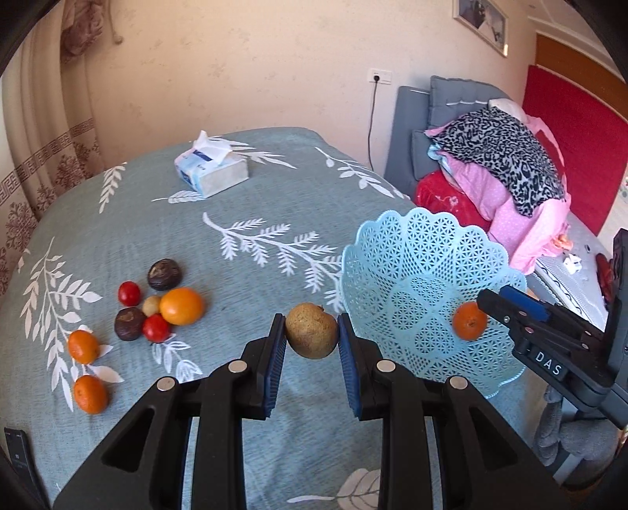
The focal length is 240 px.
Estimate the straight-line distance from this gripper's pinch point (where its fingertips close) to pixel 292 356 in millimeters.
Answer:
85

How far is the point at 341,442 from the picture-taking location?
0.472 ft

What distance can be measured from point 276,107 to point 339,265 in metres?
1.086

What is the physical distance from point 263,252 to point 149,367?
184mm

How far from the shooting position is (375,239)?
0.252 meters

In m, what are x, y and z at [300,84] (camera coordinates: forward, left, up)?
(0.988, 0.053, 0.879)

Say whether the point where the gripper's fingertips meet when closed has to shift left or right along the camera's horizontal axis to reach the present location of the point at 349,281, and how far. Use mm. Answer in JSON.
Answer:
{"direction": "right", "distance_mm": 34}

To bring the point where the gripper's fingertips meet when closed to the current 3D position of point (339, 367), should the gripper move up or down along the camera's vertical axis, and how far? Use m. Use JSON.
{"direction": "down", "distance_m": 0.059}

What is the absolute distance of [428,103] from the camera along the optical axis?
3.927 ft

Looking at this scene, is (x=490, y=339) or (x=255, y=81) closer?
(x=490, y=339)

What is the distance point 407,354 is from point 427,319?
47mm

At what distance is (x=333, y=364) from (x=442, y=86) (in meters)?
1.617

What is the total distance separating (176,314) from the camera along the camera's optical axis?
0.195 meters

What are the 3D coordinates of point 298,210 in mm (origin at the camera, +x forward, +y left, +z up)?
(346, 19, 71)

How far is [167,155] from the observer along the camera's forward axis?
1.438ft

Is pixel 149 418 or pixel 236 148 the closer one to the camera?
pixel 149 418

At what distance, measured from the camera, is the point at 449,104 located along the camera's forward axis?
3.627ft

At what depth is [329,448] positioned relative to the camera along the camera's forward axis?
140 millimetres

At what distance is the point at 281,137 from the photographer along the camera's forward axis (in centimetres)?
52.0

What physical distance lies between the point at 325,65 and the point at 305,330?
1343 mm

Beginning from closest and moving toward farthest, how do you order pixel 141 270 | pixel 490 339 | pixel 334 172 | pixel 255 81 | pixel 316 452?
pixel 316 452 < pixel 490 339 < pixel 141 270 < pixel 334 172 < pixel 255 81

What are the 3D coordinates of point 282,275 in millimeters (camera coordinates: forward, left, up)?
(264, 31, -17)

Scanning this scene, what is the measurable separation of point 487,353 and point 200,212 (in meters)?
0.404

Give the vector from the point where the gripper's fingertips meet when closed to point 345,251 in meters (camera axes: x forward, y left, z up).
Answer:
(0.084, -0.030, 0.042)

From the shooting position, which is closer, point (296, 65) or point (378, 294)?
point (378, 294)

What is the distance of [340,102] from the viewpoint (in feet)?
3.755

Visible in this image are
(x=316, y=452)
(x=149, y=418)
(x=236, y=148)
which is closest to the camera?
(x=149, y=418)
